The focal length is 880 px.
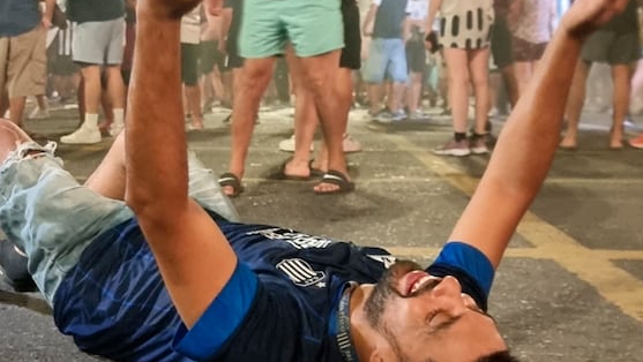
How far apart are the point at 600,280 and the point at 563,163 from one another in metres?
2.85

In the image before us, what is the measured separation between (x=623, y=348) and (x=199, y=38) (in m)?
6.33

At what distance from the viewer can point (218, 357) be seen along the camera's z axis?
146 centimetres

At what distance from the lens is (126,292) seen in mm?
1791

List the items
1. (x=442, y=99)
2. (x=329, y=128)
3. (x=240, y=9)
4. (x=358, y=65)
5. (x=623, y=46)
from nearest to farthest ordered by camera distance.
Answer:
(x=329, y=128) → (x=358, y=65) → (x=623, y=46) → (x=240, y=9) → (x=442, y=99)

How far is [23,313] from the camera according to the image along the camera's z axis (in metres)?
2.24

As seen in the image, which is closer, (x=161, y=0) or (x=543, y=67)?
(x=161, y=0)

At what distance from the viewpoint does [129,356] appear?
1871 mm

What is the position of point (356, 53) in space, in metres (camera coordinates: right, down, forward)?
(0.20, -0.74, 5.06)

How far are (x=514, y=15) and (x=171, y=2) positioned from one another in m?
7.29

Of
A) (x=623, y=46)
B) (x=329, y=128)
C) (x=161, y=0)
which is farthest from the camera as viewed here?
(x=623, y=46)

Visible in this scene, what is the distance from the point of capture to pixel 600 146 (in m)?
6.45

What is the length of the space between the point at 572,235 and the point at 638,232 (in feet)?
0.92

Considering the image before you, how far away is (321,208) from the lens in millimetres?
3694

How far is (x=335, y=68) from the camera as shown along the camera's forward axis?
422cm

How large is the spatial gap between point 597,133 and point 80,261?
265 inches

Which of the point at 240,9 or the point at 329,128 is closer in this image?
the point at 329,128

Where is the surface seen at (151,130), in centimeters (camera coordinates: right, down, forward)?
(-24, -7, 124)

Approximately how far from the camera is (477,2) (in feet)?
19.1

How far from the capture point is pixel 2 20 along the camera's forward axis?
6.15 metres

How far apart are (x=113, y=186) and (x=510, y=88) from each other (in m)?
5.42

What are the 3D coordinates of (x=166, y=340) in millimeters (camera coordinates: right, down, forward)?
(-313, 323, 1767)
